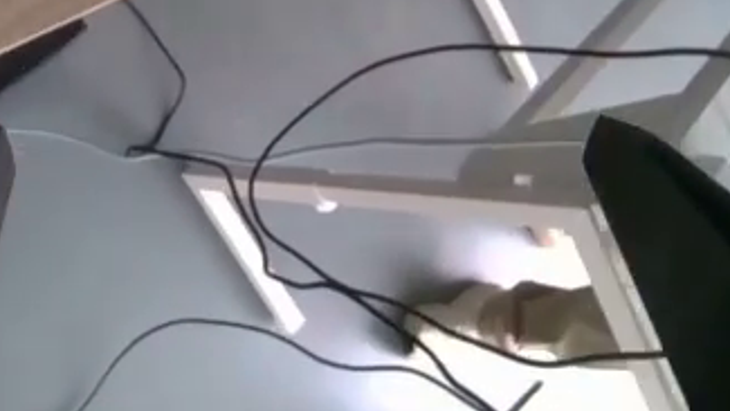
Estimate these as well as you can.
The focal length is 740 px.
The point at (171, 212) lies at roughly 116 cm from the camera.
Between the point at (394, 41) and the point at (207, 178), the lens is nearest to the point at (207, 178).
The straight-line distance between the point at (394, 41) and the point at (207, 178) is 49 cm.
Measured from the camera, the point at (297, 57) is 129 cm away.
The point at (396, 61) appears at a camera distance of 145 cm.
